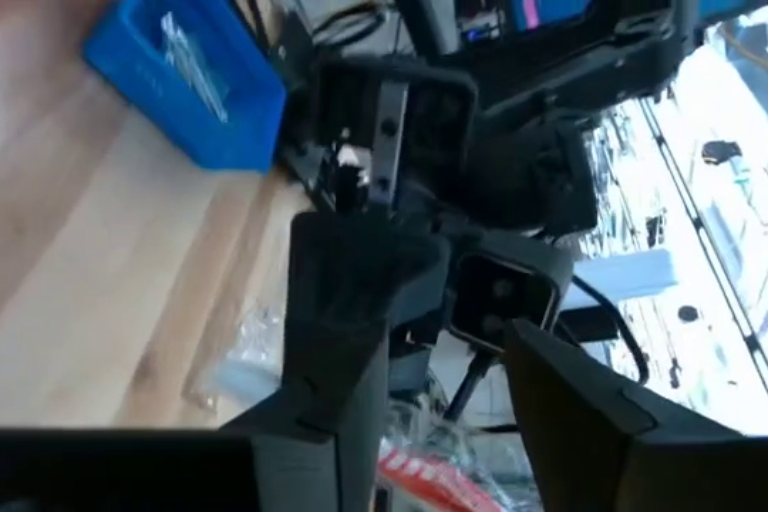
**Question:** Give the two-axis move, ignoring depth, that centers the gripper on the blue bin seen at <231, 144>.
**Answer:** left by 14.8 cm; up by 1.1 cm

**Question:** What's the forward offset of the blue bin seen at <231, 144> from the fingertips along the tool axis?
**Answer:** around 27.8 cm

